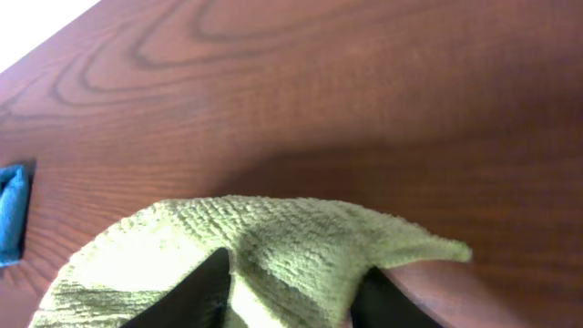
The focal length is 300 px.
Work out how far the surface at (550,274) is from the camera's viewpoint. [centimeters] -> 9.9
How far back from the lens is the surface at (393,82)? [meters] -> 0.140
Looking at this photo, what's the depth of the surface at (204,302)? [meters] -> 0.076
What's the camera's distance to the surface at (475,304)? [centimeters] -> 10.8
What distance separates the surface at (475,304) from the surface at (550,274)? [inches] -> 1.0
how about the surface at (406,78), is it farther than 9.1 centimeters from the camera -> Yes
